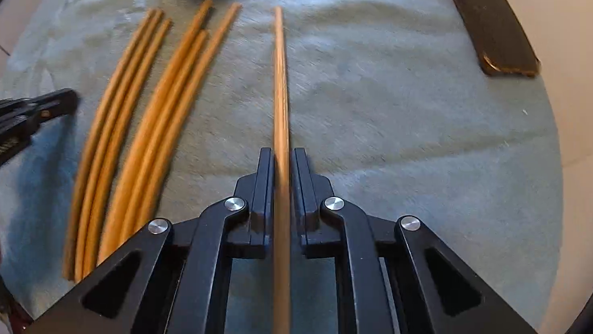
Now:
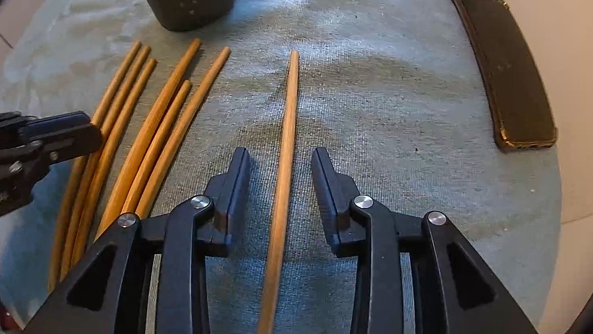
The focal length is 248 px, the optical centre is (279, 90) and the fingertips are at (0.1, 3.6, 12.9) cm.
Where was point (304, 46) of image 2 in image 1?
out of view
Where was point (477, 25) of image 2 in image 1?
out of view
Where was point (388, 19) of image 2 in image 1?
out of view
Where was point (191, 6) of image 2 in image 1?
out of view
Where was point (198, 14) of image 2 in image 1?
out of view
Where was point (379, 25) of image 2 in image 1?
out of view
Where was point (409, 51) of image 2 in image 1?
out of view
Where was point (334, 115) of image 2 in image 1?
[337, 46]
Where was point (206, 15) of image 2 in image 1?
out of view
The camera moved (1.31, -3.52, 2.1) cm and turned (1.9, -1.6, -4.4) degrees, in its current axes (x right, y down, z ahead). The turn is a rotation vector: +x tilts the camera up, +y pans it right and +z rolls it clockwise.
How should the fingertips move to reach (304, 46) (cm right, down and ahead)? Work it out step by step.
Same point in image 1: out of view, so can't triangulate
Estimated depth: about 16.6 cm
Right of the camera = (x - centre x) * depth / focal length = (304 - 279) * 16.6 / 248 = 1.7 cm
Down from the camera = (y - centre y) * depth / focal length = (46 - 90) * 16.6 / 248 = -2.9 cm
Offset = (right, down, depth) - fingertips = (1.7, -2.9, 16.6) - (0.1, 3.6, 12.9) = (1.6, -6.5, 3.7) cm
Would closing now pinch that exact spot? no
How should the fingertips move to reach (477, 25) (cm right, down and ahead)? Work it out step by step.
Same point in image 1: out of view, so can't triangulate
Estimated depth: about 15.9 cm
Right of the camera: about 17.3 cm
Down from the camera: about -5.8 cm
Offset = (right, down, depth) - fingertips = (17.3, -5.8, 15.9) - (0.1, 3.6, 12.9) = (17.2, -9.4, 3.0) cm
Would closing now pinch that exact spot? no
